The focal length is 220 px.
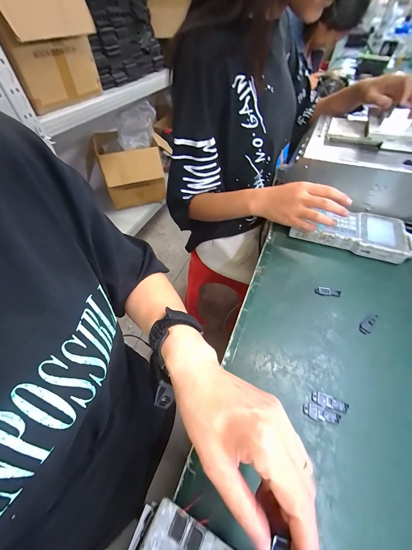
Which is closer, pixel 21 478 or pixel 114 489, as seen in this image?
pixel 21 478

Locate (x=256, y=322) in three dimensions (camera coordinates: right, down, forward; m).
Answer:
(0.079, 0.074, 0.347)

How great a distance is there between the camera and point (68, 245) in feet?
0.67

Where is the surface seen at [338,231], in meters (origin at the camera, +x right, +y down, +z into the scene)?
(0.257, -0.083, 0.427)

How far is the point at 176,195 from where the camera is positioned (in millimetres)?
535

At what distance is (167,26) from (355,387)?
1.62 metres

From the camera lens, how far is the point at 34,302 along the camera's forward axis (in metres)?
0.17

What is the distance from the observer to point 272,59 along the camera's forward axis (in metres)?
0.42

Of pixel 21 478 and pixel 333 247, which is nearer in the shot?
pixel 21 478

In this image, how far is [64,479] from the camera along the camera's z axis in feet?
0.77

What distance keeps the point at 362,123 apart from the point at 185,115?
0.40 meters

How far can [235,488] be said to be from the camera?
6.05 inches

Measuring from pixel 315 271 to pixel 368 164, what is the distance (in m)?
0.23

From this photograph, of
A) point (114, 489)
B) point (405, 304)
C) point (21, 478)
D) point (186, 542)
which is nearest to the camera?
point (21, 478)

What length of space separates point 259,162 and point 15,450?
592mm

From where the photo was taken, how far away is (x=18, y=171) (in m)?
0.17

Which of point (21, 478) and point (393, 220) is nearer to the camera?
point (21, 478)

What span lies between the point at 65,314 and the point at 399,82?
68.8 cm

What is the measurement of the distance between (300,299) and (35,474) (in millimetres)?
369

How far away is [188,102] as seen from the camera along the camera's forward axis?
453 millimetres

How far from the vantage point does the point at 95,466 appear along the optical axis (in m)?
0.29

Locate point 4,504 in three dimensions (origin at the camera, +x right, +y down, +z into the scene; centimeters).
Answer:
(-14.2, 16.2, 15.6)

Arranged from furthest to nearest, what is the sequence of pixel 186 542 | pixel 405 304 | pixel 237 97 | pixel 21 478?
pixel 237 97 → pixel 405 304 → pixel 186 542 → pixel 21 478
